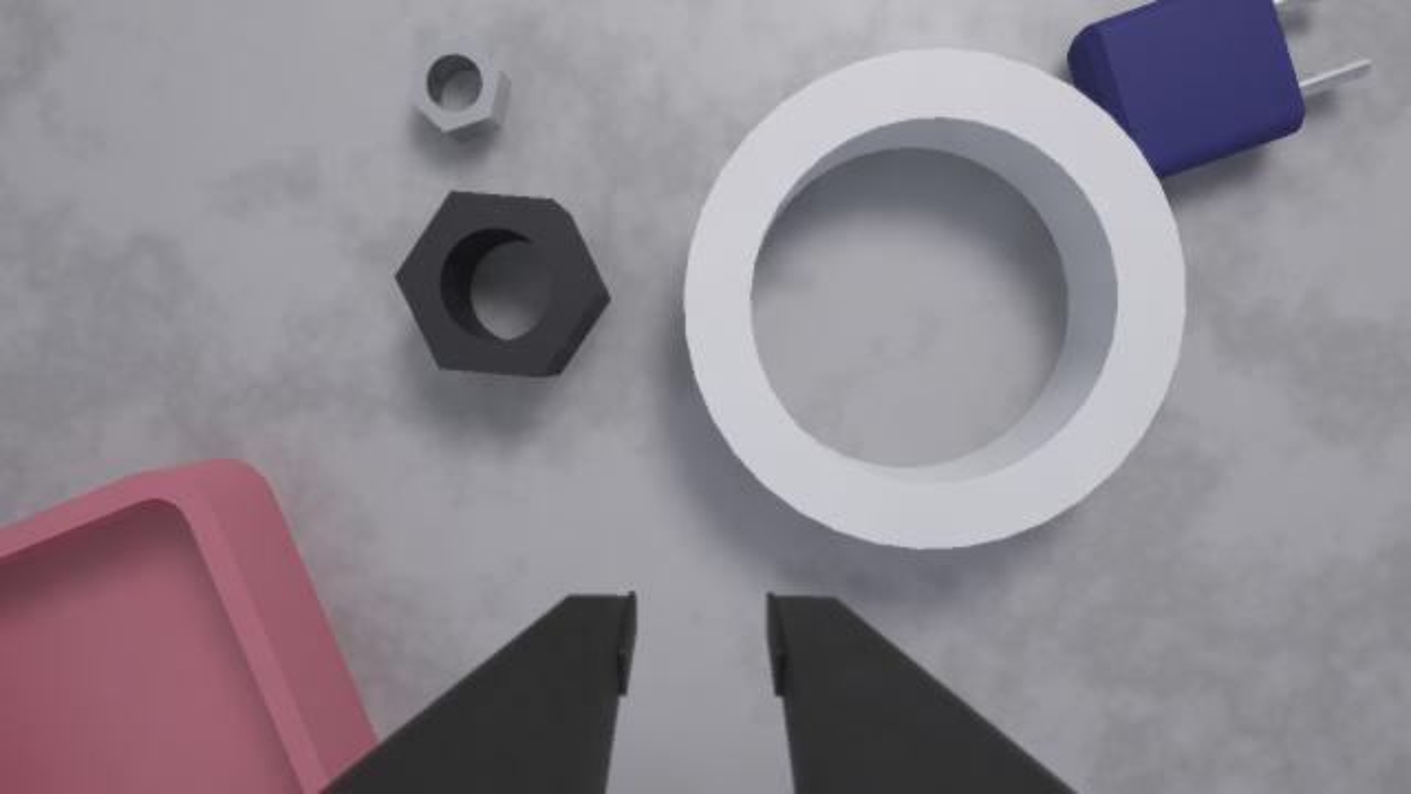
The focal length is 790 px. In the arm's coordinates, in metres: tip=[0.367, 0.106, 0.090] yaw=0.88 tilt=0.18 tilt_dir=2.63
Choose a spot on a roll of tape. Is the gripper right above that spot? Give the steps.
Roll of tape: at (1092, 241)
Going straight down, the gripper lands at: (713, 498)
Gap right in the picture: about 0.080 m
Gap up in the picture: about 0.060 m
Picture right, in the arm's axes = (cos(yaw), sin(yaw)) = (cos(0.88), sin(0.88)) = (0.637, 0.771)
Picture up, in the arm's axes = (-sin(yaw), cos(yaw)) = (-0.771, 0.637)
Move = gap right * picture right + gap up * picture up = 0.080 * (0.637, 0.771) + 0.060 * (-0.771, 0.637) = (0.005, 0.100) m
Target = tip + move = (0.367, 0.106) + (0.005, 0.100) = (0.372, 0.206) m
Length of the move = sqrt(0.005^2 + 0.100^2) = 0.100 m
Lined up (within 0.02 m)? 0.100 >= 0.02, so no
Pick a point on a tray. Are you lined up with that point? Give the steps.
Tray: at (164, 647)
Going straight down, the gripper lands at: (713, 498)
Gap right in the picture: about -0.136 m
Gap up in the picture: about -0.038 m
Picture right, in the arm's axes = (cos(yaw), sin(yaw)) = (cos(0.88), sin(0.88)) = (0.637, 0.771)
Picture up, in the arm's axes = (-sin(yaw), cos(yaw)) = (-0.771, 0.637)
Move = gap right * picture right + gap up * picture up = -0.136 * (0.637, 0.771) + (-0.038) * (-0.771, 0.637) = (-0.057, -0.129) m
Target = tip + move = (0.367, 0.106) + (-0.057, -0.129) = (0.310, -0.023) m
Length of the move = sqrt((-0.057)^2 + (-0.129)^2) = 0.141 m
Lined up (within 0.02 m)? 0.141 >= 0.02, so no
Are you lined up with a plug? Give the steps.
Plug: at (1198, 78)
Going straight down, the gripper lands at: (713, 498)
Gap right in the picture: about 0.103 m
Gap up in the picture: about 0.095 m
Picture right, in the arm's axes = (cos(yaw), sin(yaw)) = (cos(0.88), sin(0.88)) = (0.637, 0.771)
Picture up, in the arm's axes = (-sin(yaw), cos(yaw)) = (-0.771, 0.637)
Move = gap right * picture right + gap up * picture up = 0.103 * (0.637, 0.771) + 0.095 * (-0.771, 0.637) = (-0.008, 0.140) m
Target = tip + move = (0.367, 0.106) + (-0.008, 0.140) = (0.359, 0.246) m
Length of the move = sqrt((-0.008)^2 + 0.140^2) = 0.140 m
Lined up (within 0.02 m)? 0.140 >= 0.02, so no
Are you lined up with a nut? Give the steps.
Nut: at (457, 263)
Going straight down, the gripper lands at: (713, 498)
Gap right in the picture: about -0.058 m
Gap up in the picture: about 0.055 m
Picture right, in the arm's axes = (cos(yaw), sin(yaw)) = (cos(0.88), sin(0.88)) = (0.637, 0.771)
Picture up, in the arm's axes = (-sin(yaw), cos(yaw)) = (-0.771, 0.637)
Move = gap right * picture right + gap up * picture up = -0.058 * (0.637, 0.771) + 0.055 * (-0.771, 0.637) = (-0.079, -0.010) m
Target = tip + move = (0.367, 0.106) + (-0.079, -0.010) = (0.288, 0.096) m
Length of the move = sqrt((-0.079)^2 + (-0.010)^2) = 0.080 m
Lined up (within 0.02 m)? 0.080 >= 0.02, so no
